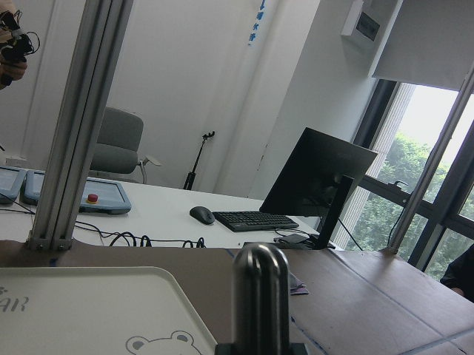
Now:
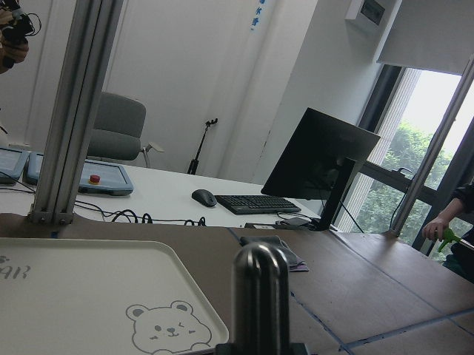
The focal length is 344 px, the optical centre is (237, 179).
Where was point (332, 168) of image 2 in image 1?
[329, 186]
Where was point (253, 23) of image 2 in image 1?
[250, 38]
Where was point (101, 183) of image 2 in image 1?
[99, 202]
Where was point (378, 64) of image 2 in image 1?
[374, 79]
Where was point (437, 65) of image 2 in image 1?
[431, 80]
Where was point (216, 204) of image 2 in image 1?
[214, 221]
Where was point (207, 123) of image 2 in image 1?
[204, 136]
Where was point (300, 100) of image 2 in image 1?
[297, 114]
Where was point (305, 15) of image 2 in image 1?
[301, 31]
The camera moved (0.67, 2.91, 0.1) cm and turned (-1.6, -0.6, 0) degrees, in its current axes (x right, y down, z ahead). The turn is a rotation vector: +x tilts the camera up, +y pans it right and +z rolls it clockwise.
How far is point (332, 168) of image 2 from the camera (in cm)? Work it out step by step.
In image 1: (329, 186)
Lens distortion: small
Without the rotation = (329, 186) rotated by (1.6, 0.6, 0) degrees = (333, 176)
Disparity in y = 176 - 168 = 8 px, too small to triangulate
Depth ≈ 128.7 cm
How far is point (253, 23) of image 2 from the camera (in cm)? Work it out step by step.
In image 1: (250, 38)
Lens distortion: small
Without the rotation = (250, 38) rotated by (1.6, 0.6, 0) degrees = (254, 27)
Disparity in y = 27 - 23 = 4 px, too small to triangulate
Depth ≈ 256.0 cm
